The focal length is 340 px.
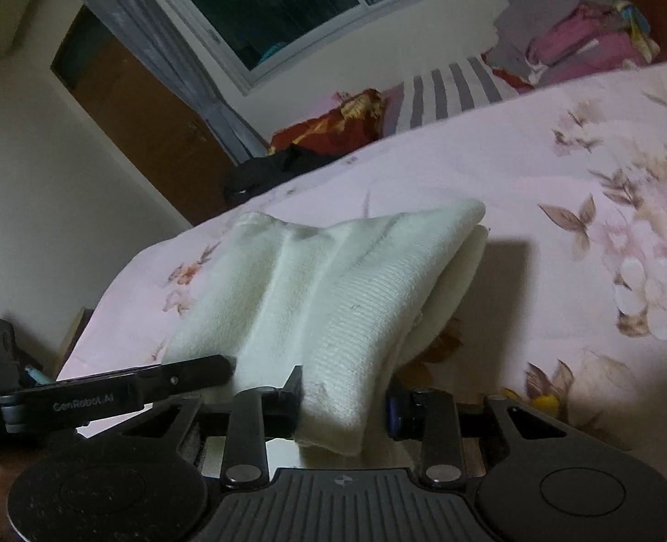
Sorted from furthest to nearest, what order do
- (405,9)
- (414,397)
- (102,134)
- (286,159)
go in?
(102,134) > (405,9) > (286,159) > (414,397)

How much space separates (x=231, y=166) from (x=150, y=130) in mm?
731

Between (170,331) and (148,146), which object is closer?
(170,331)

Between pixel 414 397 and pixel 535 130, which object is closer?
pixel 414 397

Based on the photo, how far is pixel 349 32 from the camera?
1505mm

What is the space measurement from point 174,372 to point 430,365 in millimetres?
155

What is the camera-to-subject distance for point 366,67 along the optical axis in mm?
1635

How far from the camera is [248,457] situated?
0.196 ft

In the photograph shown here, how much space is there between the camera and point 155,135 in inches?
84.14

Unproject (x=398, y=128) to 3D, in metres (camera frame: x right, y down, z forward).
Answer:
(0.243, -0.547, 1.201)

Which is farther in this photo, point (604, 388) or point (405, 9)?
point (405, 9)

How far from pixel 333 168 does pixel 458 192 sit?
0.796ft

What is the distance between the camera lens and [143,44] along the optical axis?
4.847 feet

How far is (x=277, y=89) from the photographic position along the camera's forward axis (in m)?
1.82

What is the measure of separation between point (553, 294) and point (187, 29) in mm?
2307

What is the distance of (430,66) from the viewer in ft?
5.06

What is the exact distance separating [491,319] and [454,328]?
26 millimetres

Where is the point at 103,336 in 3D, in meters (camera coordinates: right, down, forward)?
(-0.530, 0.141, 0.639)

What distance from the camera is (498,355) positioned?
7.40 inches

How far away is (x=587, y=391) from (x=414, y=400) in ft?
0.43

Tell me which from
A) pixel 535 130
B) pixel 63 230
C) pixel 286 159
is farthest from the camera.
pixel 63 230

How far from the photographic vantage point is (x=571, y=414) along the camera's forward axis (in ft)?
0.45

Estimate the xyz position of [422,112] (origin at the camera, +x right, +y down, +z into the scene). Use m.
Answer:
(0.343, -0.632, 1.205)
